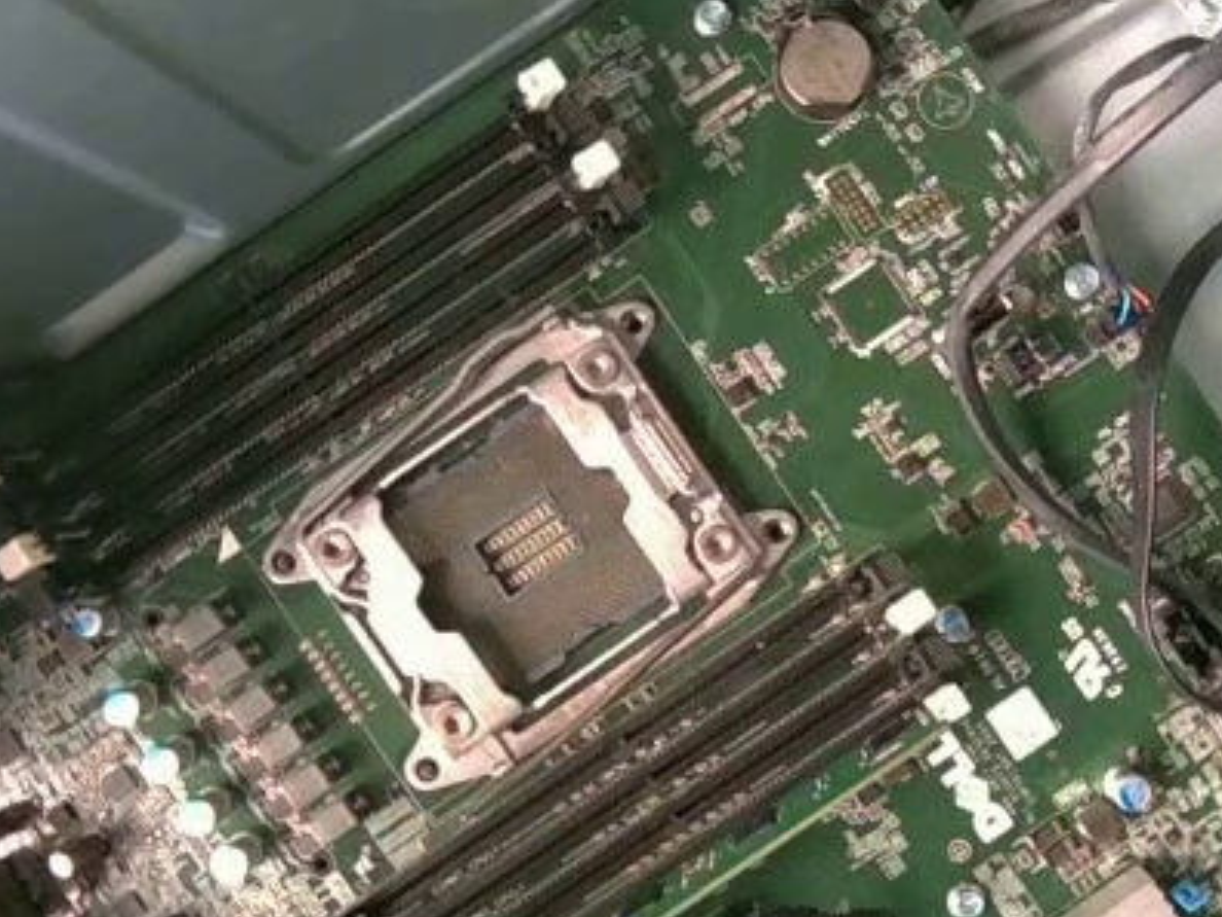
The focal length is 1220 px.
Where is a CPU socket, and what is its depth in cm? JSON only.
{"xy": [523, 541], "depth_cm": 27.0}
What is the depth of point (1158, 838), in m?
0.275
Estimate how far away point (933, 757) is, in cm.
27.4
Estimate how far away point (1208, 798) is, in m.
0.275
